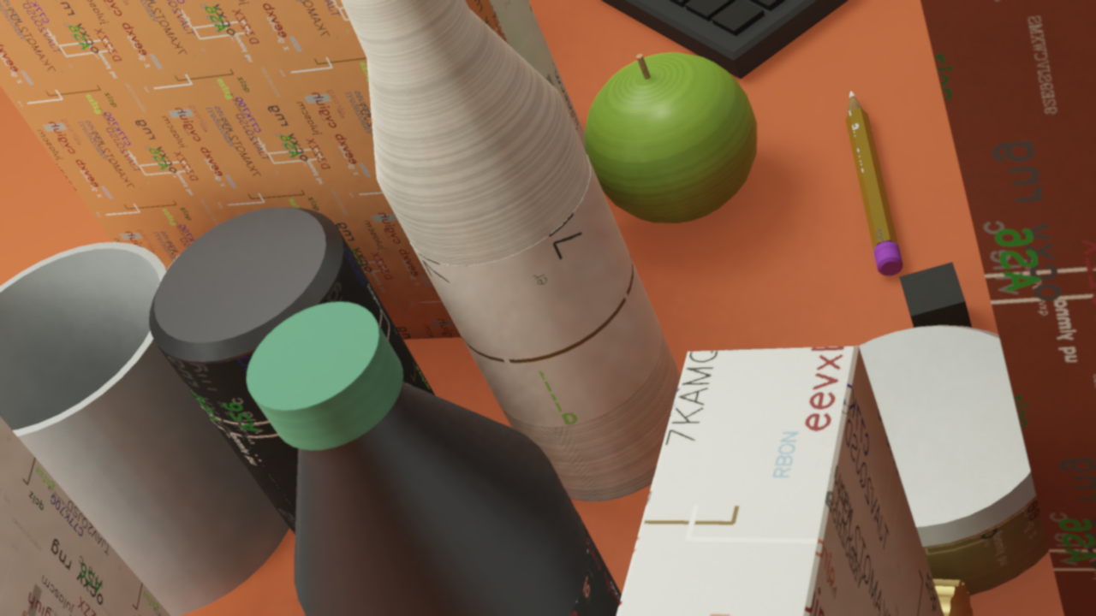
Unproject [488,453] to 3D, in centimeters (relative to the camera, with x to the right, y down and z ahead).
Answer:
(-1.3, 3.2, 37.3)

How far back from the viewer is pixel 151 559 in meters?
0.58

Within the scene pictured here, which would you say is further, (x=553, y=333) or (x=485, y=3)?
(x=485, y=3)

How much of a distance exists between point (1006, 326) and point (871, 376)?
226 millimetres

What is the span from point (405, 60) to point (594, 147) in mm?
179

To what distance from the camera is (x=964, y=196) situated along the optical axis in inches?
24.10

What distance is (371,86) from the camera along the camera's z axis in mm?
478

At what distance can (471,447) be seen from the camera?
370mm

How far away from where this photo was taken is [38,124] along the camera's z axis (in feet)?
2.04

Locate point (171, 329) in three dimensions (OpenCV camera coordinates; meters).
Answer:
(-0.114, 0.007, 0.511)

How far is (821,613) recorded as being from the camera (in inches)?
11.96

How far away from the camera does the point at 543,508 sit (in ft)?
1.24

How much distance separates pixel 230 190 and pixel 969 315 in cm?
26.8

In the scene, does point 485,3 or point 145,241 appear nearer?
point 485,3

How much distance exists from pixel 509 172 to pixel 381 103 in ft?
0.13

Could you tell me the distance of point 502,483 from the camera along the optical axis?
0.37 meters

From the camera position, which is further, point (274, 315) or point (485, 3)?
point (485, 3)
